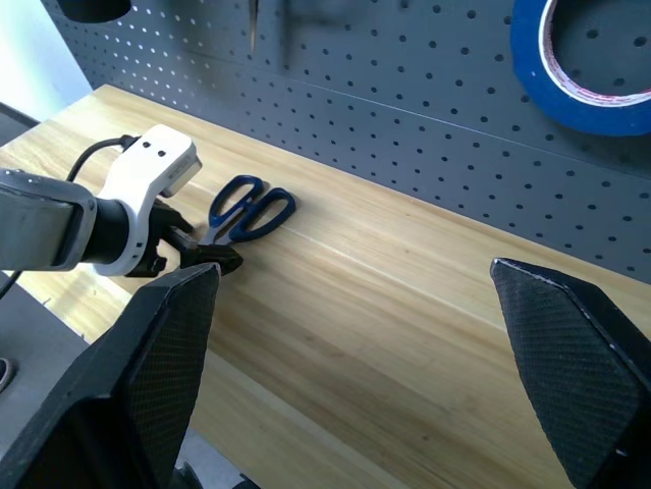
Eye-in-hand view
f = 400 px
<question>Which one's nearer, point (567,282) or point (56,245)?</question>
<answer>point (567,282)</answer>
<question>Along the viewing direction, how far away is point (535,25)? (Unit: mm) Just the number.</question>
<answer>246</answer>
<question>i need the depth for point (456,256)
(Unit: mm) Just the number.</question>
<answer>371</answer>
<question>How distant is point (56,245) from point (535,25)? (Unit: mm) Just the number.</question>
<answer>337</answer>
